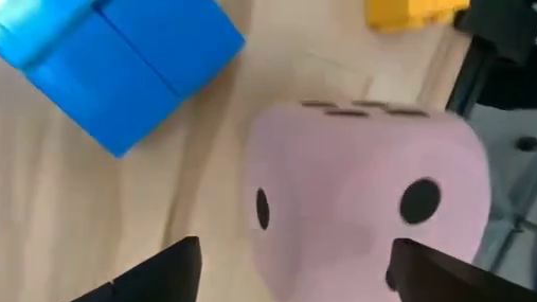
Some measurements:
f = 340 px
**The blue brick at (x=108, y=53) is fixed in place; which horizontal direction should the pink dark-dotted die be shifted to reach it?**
left

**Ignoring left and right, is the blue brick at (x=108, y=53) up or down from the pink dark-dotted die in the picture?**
up

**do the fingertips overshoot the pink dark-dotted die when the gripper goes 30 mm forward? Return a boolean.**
true

